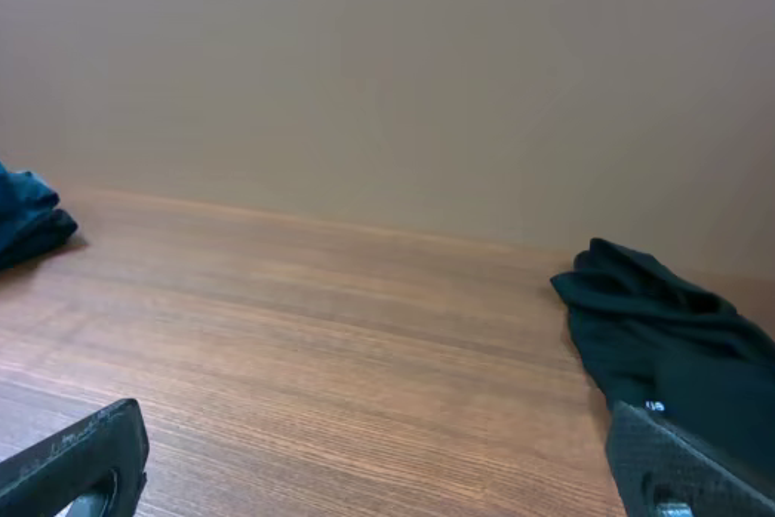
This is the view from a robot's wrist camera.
The Euclidean distance from the gripper fingertips to the dark cloth located at column 674, row 353 is 36cm.
